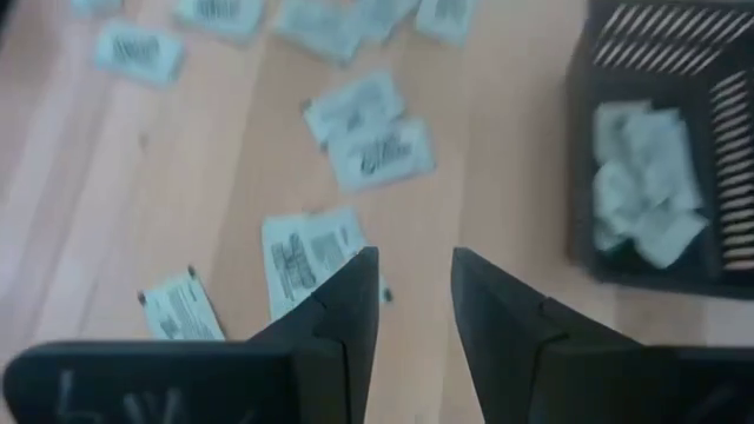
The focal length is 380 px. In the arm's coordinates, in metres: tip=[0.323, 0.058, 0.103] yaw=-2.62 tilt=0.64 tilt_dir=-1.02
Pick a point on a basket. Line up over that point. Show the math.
Basket: pixel (663, 53)
Where the gripper would land: (398, 302)
Error right in the picture ≈ 0.162 m
Error up in the picture ≈ 0.146 m
Picture right, in the arm's axes = (cos(yaw), sin(yaw)) = (cos(-2.62), sin(-2.62)) = (-0.867, -0.498)
Picture up, in the arm's axes = (-sin(yaw), cos(yaw)) = (0.498, -0.867)
Move = error right × picture right + error up × picture up = 0.162 × (-0.867, -0.498) + 0.146 × (0.498, -0.867) = (-0.068, -0.207) m
Goal = tip + move = (0.323, 0.058) + (-0.068, -0.207) = (0.255, -0.149) m
Length of the move = √((-0.068)² + (-0.207)²) = 0.218 m
Lined up before moving (within 0.02 m)? 0.218 ≥ 0.02, so no
